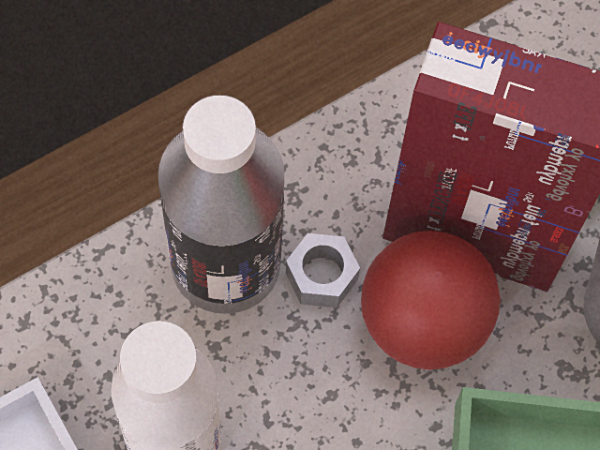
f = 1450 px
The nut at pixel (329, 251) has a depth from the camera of 73 centimeters.
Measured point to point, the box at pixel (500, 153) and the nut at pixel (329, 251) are 14 centimeters apart.
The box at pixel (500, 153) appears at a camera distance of 62 centimeters.
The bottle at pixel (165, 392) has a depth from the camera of 57 centimeters.
